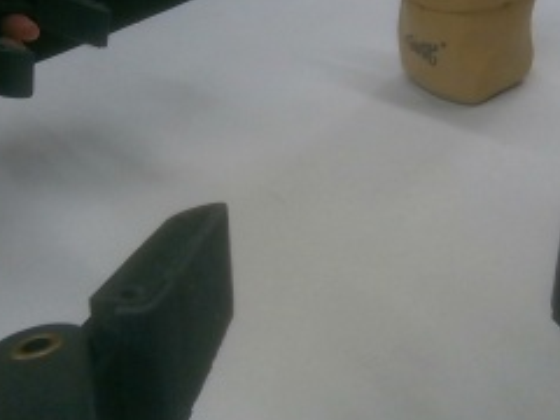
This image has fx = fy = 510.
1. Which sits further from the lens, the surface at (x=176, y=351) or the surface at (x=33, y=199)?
the surface at (x=33, y=199)
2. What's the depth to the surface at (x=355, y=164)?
approx. 27.9 centimeters
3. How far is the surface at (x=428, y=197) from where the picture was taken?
approx. 24.5 centimeters
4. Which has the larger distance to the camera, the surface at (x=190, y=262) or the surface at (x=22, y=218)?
the surface at (x=22, y=218)
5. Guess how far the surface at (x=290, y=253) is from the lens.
approx. 24.0 centimeters
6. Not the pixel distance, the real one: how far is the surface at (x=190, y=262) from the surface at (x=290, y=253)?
approx. 16.1 centimeters
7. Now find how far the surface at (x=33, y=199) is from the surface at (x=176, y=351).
approx. 28.7 centimeters
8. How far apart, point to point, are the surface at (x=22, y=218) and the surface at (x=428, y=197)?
approx. 23.4 centimeters
